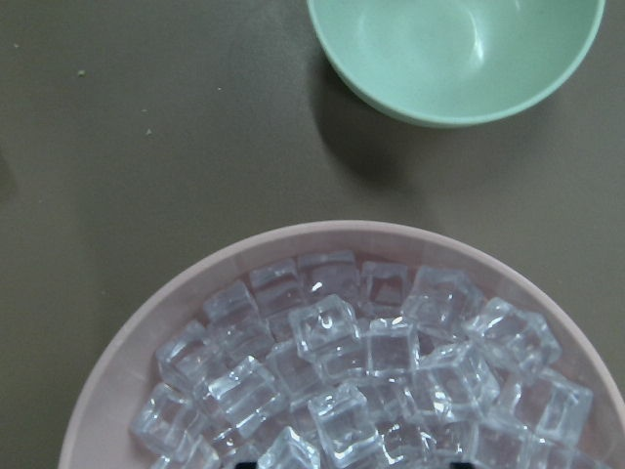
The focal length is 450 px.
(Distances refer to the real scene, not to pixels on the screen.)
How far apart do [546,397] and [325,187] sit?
0.147m

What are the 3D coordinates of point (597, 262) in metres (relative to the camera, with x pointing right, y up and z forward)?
(0.158, -0.016, 0.251)

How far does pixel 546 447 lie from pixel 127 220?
0.229 metres

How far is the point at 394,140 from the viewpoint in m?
0.256

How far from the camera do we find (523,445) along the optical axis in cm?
17.0

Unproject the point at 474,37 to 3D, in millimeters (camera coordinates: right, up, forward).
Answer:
(90, 110, 253)

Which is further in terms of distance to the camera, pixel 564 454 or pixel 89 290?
pixel 89 290

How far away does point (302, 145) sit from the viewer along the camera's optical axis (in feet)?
0.841

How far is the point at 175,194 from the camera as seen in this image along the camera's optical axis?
0.840ft

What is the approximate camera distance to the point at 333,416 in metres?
0.191

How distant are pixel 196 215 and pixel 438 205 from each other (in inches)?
5.38

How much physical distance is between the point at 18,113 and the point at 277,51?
0.154 metres

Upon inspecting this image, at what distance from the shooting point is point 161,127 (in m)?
0.258

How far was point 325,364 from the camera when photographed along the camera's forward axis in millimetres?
196

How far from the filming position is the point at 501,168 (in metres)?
0.255

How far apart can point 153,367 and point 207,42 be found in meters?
0.181

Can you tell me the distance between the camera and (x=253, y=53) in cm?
25.9

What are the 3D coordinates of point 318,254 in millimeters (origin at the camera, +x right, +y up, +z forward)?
(2, -9, 195)

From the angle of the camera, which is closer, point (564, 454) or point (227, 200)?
point (564, 454)

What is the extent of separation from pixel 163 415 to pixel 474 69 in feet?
0.772

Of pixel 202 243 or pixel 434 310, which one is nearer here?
pixel 434 310
